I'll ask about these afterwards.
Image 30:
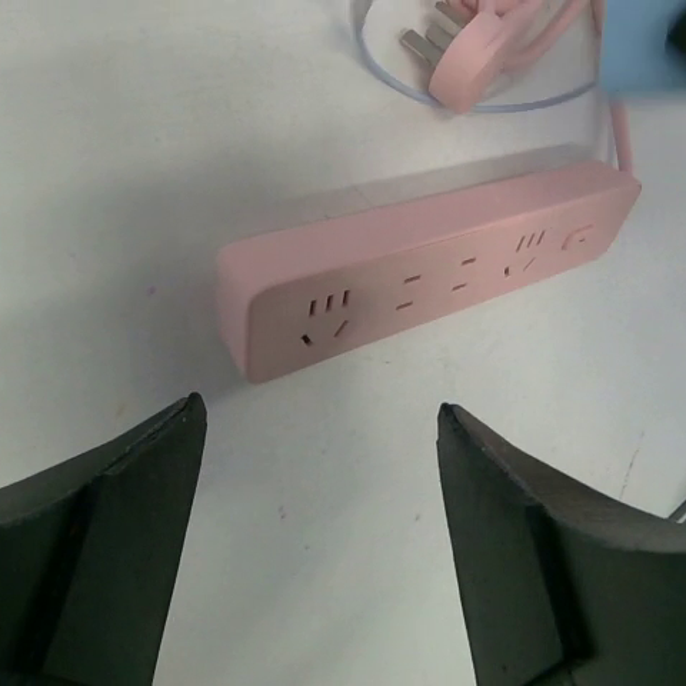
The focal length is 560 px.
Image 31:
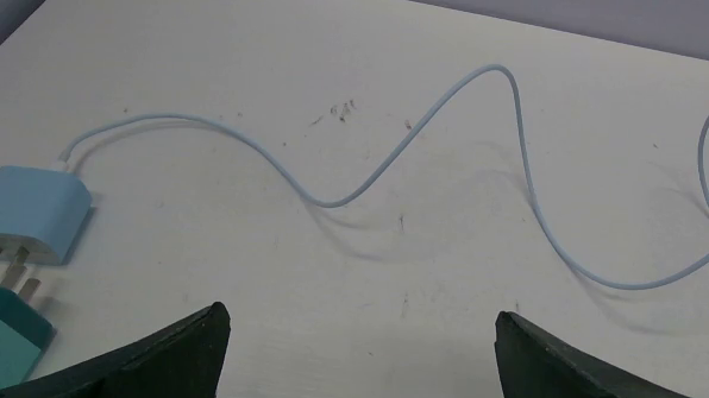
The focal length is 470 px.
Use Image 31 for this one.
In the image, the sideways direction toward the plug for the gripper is left.
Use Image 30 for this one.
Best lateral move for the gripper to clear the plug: left.
